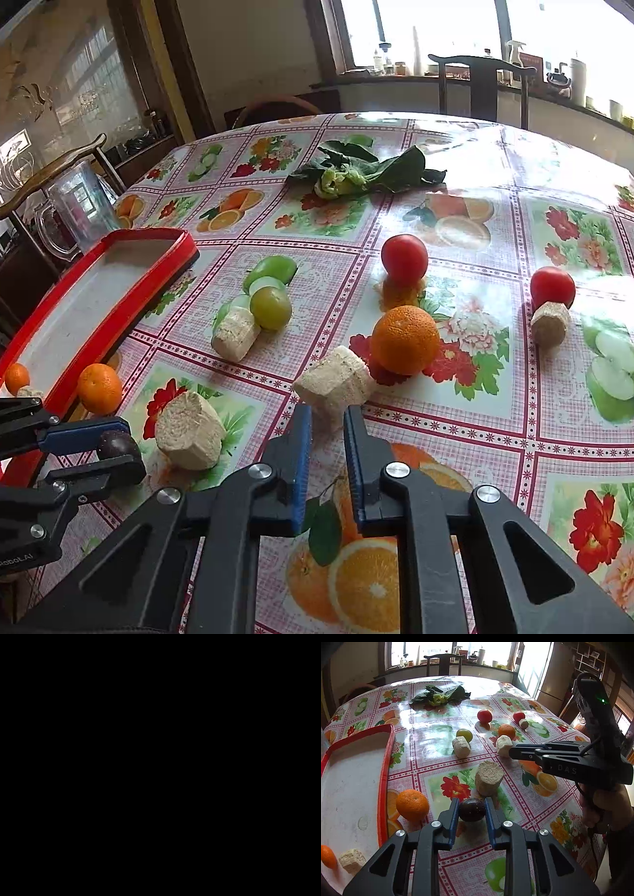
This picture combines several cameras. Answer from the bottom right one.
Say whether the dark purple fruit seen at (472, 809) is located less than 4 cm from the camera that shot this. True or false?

False.

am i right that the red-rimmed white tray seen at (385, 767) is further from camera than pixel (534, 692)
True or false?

False.

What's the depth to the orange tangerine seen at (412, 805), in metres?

0.100 m.

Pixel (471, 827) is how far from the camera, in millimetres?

Looks like 122 mm.

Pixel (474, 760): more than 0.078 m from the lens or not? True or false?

True.

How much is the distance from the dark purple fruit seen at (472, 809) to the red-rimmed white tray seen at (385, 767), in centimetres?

It's about 12.3 cm.

